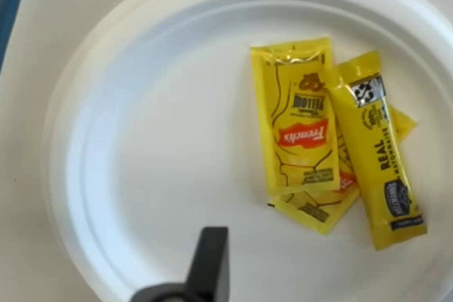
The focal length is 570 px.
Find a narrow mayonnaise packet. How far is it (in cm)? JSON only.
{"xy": [383, 168], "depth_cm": 28.4}
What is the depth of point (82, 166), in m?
0.285
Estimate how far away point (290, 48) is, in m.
0.266
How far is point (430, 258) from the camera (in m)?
0.311
